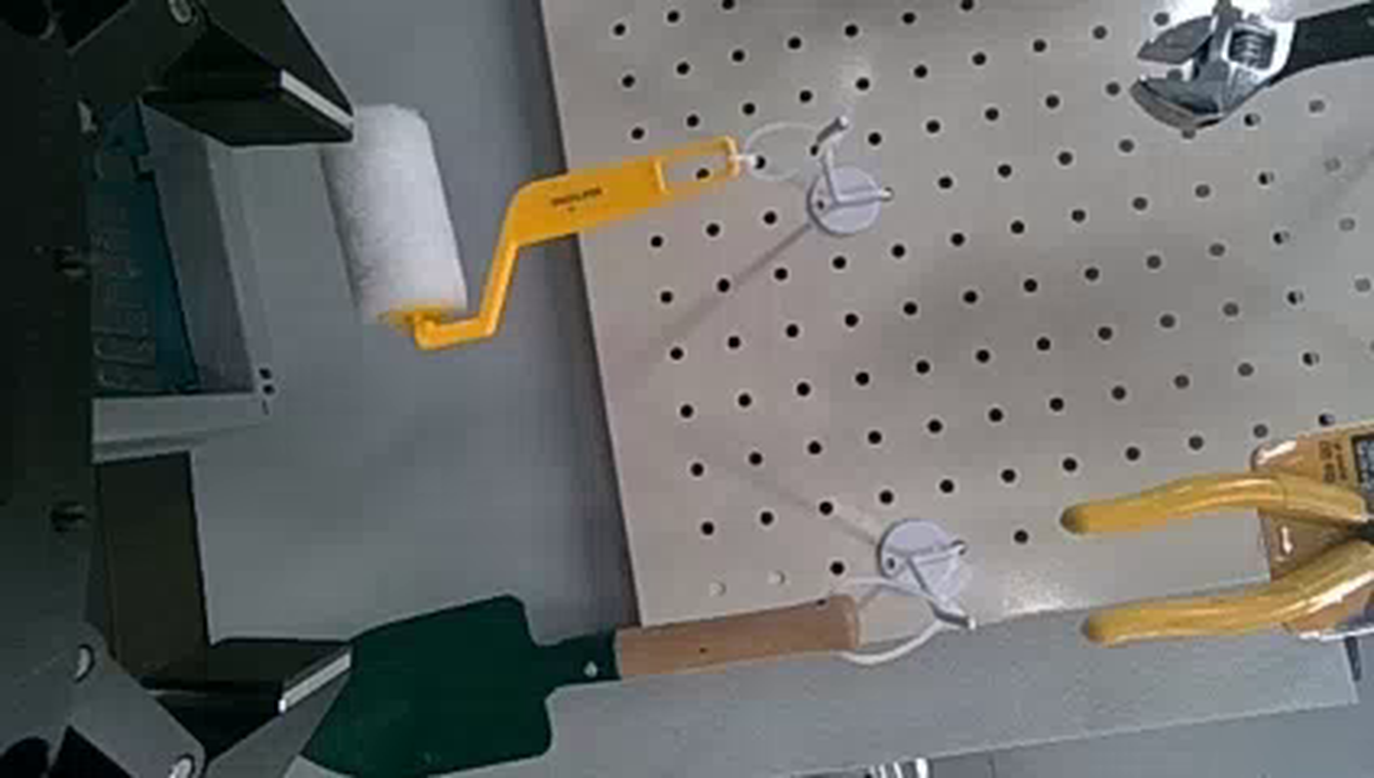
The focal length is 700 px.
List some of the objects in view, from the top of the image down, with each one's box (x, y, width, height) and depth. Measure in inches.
- white pegboard: [544, 0, 830, 622], 13.1 in
- yellow paint roller: [321, 107, 421, 243], 10.2 in
- yellow handled pliers: [1063, 473, 311, 172], 9.3 in

